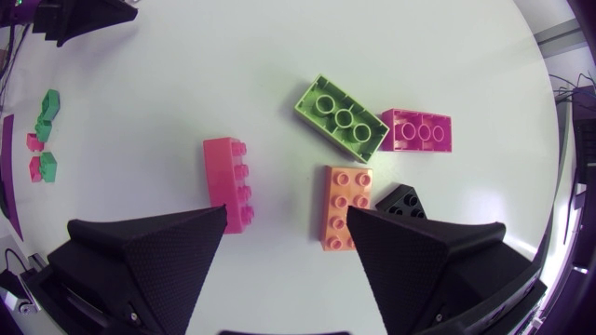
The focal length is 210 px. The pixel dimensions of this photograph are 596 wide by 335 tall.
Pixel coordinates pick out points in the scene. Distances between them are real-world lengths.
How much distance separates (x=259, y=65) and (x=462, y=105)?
206 mm

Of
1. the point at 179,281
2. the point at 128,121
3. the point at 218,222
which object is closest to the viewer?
the point at 179,281

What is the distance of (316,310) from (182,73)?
0.250 metres

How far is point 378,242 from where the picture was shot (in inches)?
3.14

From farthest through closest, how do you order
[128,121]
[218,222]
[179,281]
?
[128,121], [218,222], [179,281]

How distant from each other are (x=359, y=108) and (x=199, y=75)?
129 mm

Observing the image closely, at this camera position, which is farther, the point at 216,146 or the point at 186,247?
the point at 216,146

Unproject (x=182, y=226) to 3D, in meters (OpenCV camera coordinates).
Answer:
(-0.040, 0.026, 0.069)

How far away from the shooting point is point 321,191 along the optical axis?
0.530ft

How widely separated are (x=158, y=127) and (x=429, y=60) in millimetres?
261

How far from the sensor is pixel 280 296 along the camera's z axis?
164 millimetres

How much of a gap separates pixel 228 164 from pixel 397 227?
0.331 ft

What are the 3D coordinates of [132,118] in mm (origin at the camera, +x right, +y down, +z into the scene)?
(-146, -35, 155)

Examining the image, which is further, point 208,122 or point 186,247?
point 208,122

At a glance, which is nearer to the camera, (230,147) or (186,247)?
(186,247)

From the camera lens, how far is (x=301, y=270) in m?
0.163

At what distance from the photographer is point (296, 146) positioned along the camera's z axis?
0.160 m

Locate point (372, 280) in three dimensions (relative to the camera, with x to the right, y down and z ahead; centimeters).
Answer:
(3.9, 5.8, 8.2)

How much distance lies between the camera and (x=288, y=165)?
0.526 ft

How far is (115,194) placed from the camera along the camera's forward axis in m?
0.157

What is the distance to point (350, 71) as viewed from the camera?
0.523 ft

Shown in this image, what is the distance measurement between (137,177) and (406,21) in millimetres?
301

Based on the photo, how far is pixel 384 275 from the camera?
7.3 cm
